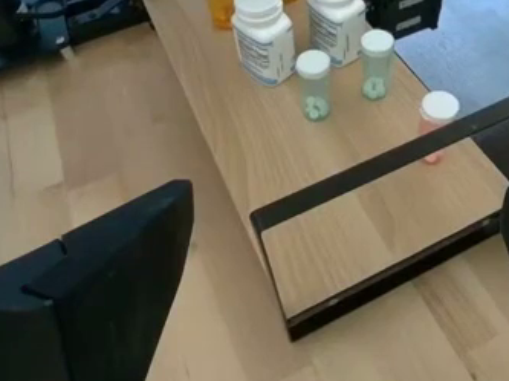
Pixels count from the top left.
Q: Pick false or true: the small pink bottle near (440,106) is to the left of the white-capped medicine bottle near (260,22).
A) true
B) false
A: B
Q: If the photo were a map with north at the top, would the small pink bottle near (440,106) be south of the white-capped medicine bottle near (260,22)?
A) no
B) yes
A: B
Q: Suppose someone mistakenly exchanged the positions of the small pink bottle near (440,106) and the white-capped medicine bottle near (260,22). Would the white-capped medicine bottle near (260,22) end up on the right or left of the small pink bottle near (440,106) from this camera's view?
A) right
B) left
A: A
